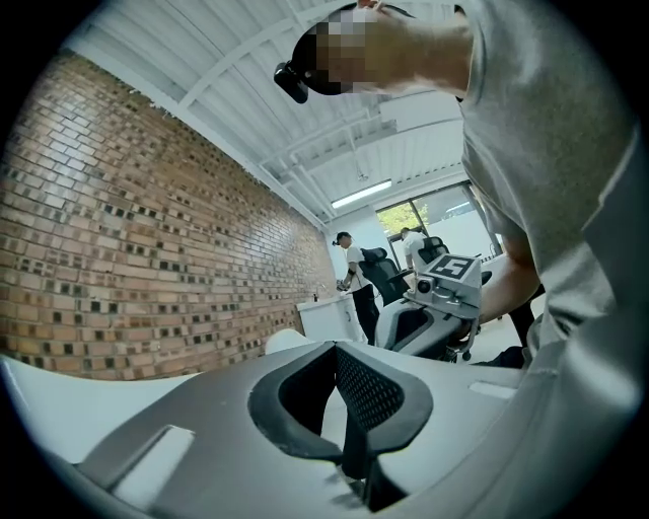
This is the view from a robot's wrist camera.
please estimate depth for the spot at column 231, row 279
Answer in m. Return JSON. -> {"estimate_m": 1.06}
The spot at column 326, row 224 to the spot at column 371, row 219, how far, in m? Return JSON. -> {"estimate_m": 1.14}
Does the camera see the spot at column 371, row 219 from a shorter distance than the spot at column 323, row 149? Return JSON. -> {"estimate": false}
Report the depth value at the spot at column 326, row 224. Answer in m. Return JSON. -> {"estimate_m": 3.82}
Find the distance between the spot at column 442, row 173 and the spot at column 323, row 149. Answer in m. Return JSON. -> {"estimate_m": 3.11}
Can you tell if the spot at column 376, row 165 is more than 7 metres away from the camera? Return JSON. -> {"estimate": false}
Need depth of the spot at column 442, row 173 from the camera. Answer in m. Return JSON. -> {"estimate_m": 3.01}
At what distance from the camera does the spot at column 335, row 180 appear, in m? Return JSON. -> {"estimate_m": 2.90}
